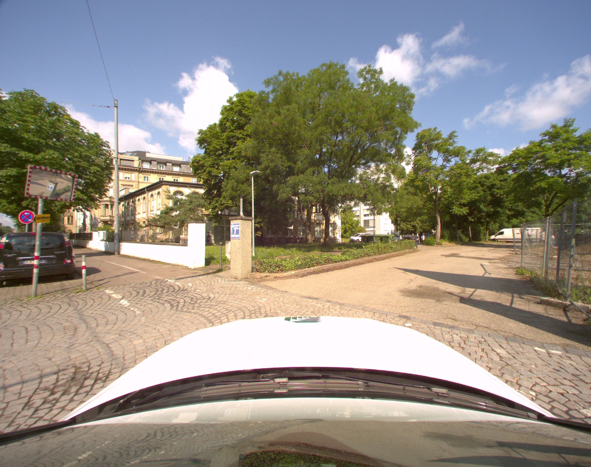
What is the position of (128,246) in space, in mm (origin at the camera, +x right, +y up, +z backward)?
(-12206, -983, -15794)

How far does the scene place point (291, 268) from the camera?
7.86m

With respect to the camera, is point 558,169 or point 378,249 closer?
point 378,249

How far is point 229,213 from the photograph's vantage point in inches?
1182

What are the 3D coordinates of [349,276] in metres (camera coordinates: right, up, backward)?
(1.70, -1.47, -7.48)

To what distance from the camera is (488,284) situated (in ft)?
21.2

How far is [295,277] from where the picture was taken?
7.17 m

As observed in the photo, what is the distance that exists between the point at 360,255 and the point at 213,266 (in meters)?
7.54

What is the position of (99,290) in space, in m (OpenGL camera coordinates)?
(-5.26, -1.50, -5.81)

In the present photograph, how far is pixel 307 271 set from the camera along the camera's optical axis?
26.5 feet

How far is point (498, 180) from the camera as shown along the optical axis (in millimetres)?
32095

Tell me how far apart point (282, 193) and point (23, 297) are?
34.3ft

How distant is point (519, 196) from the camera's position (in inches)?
880

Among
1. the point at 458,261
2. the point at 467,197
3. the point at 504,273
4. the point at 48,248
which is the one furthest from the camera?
the point at 467,197

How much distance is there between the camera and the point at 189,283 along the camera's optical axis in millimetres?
6317

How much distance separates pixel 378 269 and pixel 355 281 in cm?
280

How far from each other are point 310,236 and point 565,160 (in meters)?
24.2

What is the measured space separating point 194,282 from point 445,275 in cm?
842

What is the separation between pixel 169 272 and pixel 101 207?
189ft

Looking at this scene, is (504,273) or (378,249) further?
(378,249)

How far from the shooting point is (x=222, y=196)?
75.9 ft

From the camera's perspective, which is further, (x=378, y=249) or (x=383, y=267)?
(x=378, y=249)

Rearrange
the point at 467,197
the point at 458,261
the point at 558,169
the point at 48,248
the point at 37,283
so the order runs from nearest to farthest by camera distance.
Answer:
1. the point at 37,283
2. the point at 48,248
3. the point at 458,261
4. the point at 558,169
5. the point at 467,197
